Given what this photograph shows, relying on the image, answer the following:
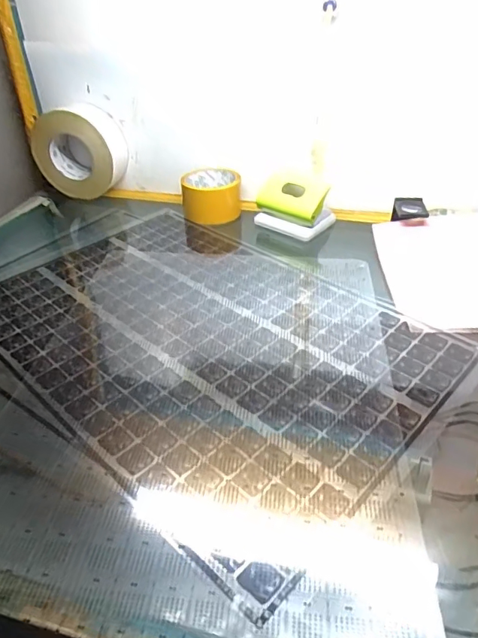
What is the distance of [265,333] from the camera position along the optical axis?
20.48 inches

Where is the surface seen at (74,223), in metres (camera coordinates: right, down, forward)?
(-0.313, -0.182, 0.902)

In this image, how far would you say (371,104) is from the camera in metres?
0.82

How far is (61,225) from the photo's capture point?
0.90 m

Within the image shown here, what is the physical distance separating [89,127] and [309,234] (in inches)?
15.35

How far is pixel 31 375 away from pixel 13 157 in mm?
711

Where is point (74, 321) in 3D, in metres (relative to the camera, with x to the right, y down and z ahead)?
(-0.191, 0.003, 0.552)

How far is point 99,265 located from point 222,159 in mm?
351

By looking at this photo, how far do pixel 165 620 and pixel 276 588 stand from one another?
0.07 m

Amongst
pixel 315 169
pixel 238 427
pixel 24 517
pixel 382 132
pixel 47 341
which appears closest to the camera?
pixel 24 517

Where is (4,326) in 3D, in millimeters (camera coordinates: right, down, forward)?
(-270, 9, 549)

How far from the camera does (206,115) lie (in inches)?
32.47

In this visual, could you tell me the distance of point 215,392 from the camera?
45.1 centimetres

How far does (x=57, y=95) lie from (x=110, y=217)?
0.730 ft

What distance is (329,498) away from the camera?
36.0cm

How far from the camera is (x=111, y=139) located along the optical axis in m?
0.80

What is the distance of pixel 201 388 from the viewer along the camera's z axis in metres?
0.46

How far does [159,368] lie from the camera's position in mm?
480

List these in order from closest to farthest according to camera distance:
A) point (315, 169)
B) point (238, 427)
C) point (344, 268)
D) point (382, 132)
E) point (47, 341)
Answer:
point (238, 427) < point (47, 341) < point (344, 268) < point (315, 169) < point (382, 132)

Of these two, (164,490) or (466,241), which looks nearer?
(164,490)

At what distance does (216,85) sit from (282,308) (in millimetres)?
469

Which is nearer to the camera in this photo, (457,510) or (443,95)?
(457,510)
